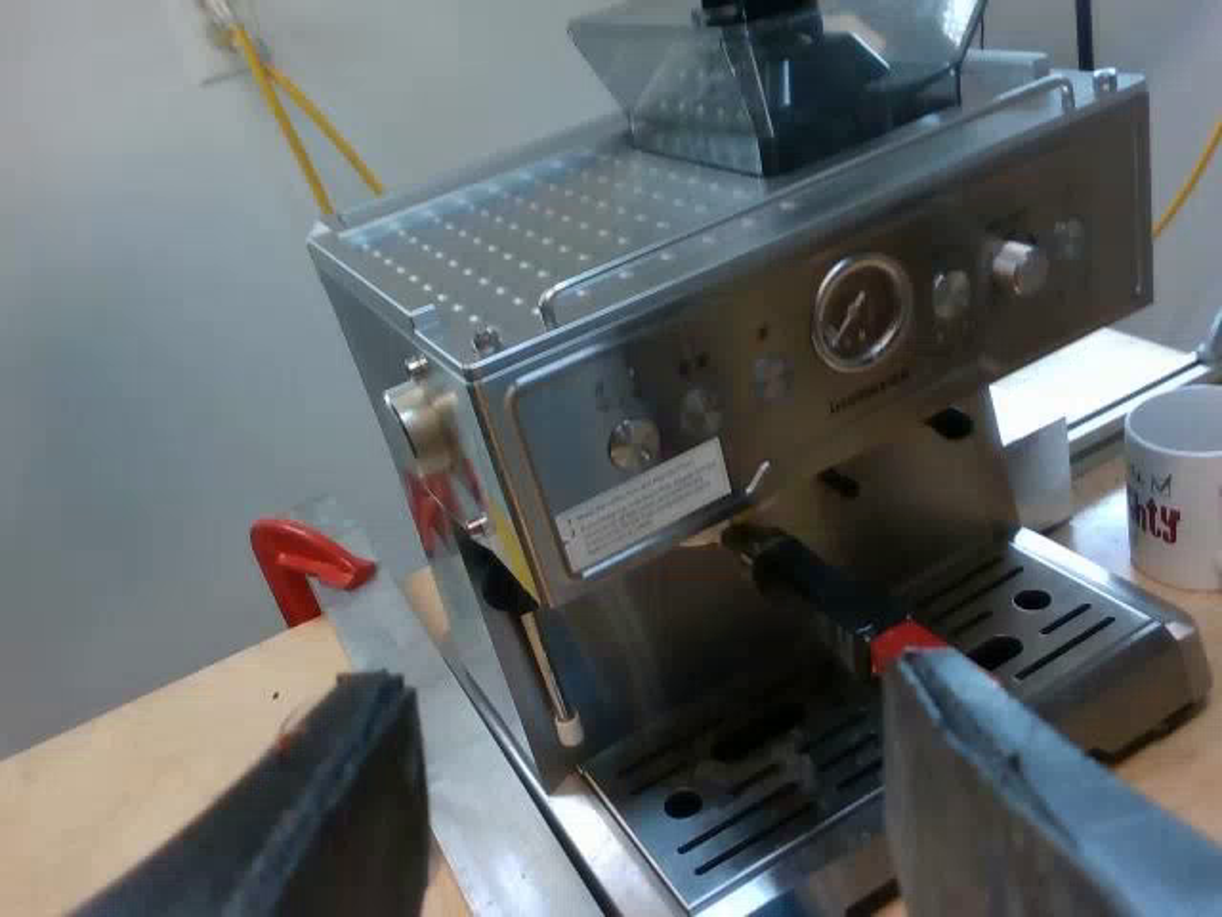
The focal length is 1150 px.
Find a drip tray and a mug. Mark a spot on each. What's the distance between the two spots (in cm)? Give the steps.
Drip tray: pixel (1070, 631), depth ≈ 59.4 cm
Mug: pixel (1184, 488), depth ≈ 64.9 cm
Gap in the image plane ≈ 11.1 cm
Depth gap = 64.9 − 59.4 = 5.5 cm
Straight-line distance = √(gap in the image plane² + depth gap²) = √(11.1² + 5.5²) = 12.4 cm
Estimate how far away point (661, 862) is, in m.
0.53
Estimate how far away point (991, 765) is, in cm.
9.1
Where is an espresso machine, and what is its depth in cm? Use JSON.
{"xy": [764, 363], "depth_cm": 42.8}
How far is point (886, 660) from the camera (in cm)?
40.5
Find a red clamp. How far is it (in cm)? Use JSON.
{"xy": [306, 564], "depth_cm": 83.8}
